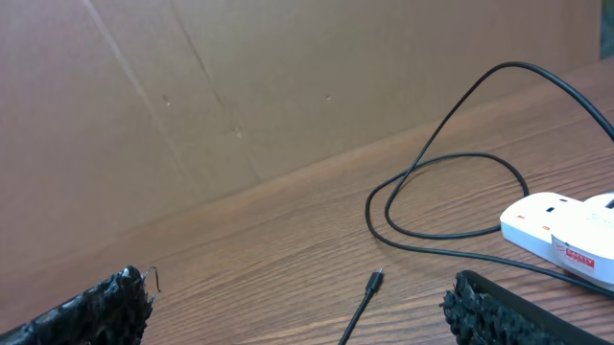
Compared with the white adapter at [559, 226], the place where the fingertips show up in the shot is lower.
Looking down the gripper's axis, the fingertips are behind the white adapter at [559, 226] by 0.138 metres.
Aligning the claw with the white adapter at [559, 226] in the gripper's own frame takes 0.206 metres right and 0.073 metres down.
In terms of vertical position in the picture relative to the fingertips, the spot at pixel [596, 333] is further down.
